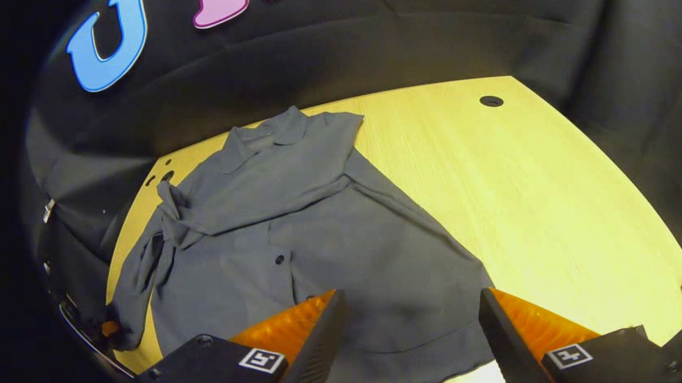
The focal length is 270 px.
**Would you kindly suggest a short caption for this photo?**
Robot gripper above a grey shirt

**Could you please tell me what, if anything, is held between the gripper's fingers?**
Nothing appears to be held.

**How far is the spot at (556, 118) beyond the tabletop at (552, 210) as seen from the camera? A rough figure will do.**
12 centimeters

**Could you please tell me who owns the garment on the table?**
Sorry, the photo can't tell.

